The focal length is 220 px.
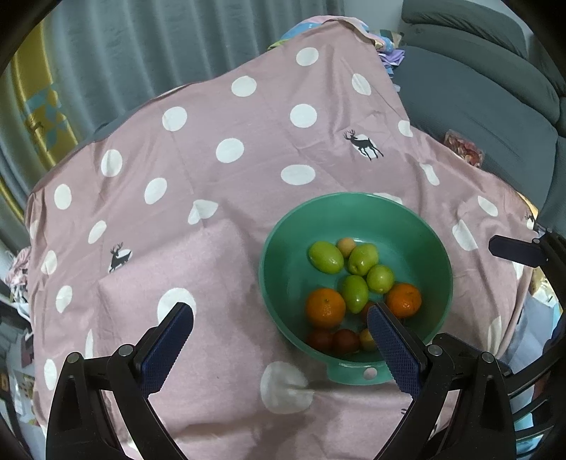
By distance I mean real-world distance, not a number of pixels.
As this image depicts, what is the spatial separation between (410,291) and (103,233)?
619 millimetres

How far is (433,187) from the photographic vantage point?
387 mm

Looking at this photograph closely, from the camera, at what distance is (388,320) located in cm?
9.0

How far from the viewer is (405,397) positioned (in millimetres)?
160

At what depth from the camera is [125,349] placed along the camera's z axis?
0.06m

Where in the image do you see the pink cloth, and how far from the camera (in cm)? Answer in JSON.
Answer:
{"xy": [230, 117], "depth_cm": 47.6}

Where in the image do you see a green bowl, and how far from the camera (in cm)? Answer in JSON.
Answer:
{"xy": [279, 243], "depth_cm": 25.0}

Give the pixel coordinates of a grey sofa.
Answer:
[477, 88]

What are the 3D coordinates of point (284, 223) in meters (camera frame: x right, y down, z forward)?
(0.004, -0.021, 0.250)

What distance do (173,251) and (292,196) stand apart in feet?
0.73

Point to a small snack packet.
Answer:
[463,150]

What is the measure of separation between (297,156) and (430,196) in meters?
0.30

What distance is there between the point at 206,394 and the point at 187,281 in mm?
165

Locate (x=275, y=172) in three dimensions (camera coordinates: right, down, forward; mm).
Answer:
(-11, -142, 432)

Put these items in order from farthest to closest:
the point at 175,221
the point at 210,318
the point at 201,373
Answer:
the point at 175,221, the point at 210,318, the point at 201,373

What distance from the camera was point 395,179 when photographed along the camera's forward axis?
0.40 meters

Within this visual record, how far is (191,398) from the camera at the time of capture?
0.652 feet

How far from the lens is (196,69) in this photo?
67.0cm

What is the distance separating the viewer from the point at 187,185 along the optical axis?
0.44 metres

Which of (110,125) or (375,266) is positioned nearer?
(375,266)

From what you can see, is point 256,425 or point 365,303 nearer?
point 256,425
